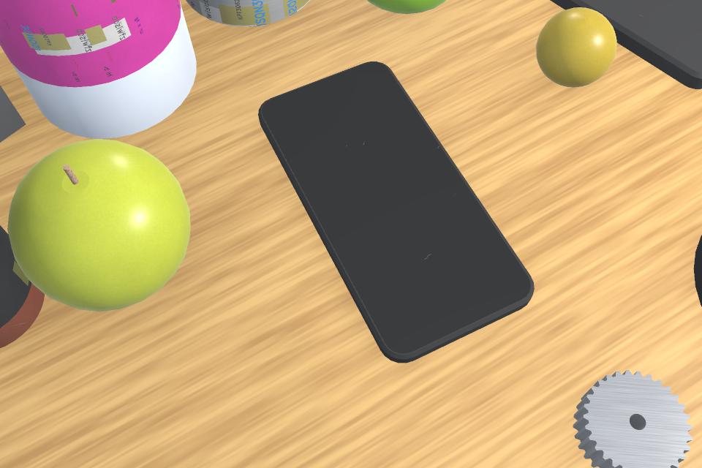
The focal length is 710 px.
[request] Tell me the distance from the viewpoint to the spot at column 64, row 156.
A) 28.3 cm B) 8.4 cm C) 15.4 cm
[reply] A
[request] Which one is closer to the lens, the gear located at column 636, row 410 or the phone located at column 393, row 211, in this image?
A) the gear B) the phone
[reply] A
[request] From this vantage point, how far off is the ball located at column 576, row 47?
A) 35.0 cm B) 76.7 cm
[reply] A
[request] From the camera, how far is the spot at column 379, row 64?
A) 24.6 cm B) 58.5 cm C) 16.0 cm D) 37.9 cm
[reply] D
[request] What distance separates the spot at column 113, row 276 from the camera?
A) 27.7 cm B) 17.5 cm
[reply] A
